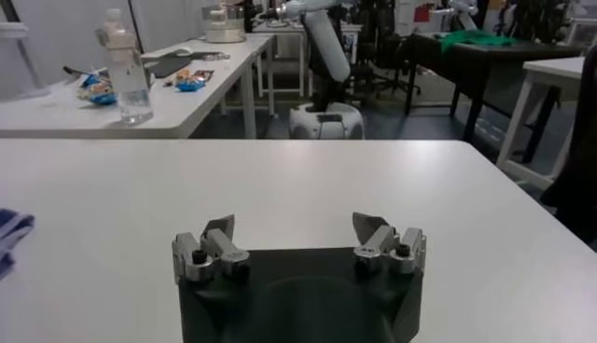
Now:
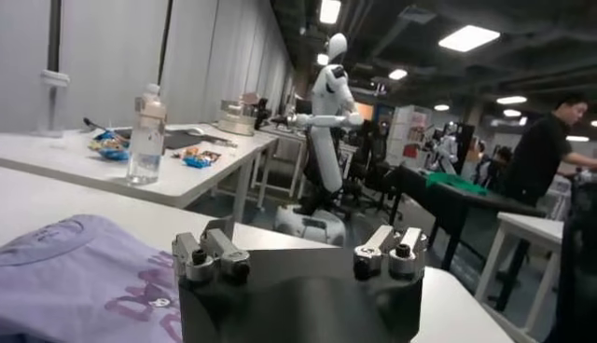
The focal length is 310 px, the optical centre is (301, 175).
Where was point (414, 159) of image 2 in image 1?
[428, 23]
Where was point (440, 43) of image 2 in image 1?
out of view
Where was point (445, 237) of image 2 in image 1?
[467, 101]
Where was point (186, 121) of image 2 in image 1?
[172, 42]
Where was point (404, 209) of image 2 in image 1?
[421, 81]
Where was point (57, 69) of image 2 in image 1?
[17, 18]
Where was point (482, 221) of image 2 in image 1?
[506, 76]
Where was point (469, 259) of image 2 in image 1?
[494, 119]
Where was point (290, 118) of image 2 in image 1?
[279, 9]
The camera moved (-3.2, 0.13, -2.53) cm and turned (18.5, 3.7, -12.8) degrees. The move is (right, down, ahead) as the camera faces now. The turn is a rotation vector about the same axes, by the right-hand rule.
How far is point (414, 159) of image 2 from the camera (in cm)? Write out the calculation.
In image 1: (428, 23)
Lens distortion: small
With the camera's turn undone = (428, 23) rotated by (-18.5, -3.7, 12.8) degrees = (413, 160)
Shift in x = 413 - 414 = -1 px, too small to triangulate
Depth ≈ 530.2 cm
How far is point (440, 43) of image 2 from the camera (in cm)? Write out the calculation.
In image 1: out of view, so can't triangulate
Depth ≈ 627.0 cm
